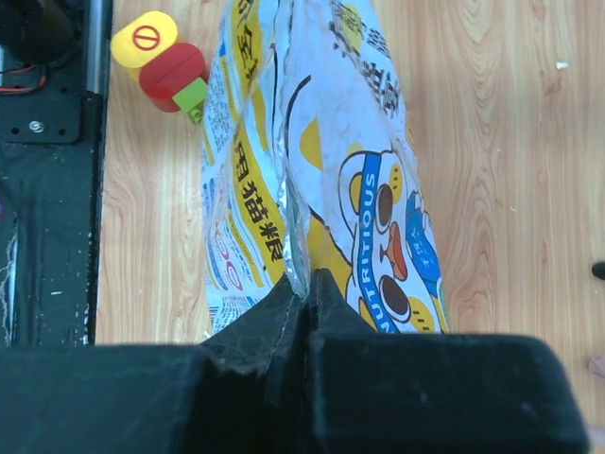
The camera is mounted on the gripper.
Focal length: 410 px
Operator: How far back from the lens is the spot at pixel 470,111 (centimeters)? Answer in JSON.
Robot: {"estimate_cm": 41.7}
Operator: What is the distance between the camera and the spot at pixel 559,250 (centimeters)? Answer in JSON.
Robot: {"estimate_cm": 40.9}
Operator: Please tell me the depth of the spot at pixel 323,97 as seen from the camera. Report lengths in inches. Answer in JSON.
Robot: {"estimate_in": 6.2}
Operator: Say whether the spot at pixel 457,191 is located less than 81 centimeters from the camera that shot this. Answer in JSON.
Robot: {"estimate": true}
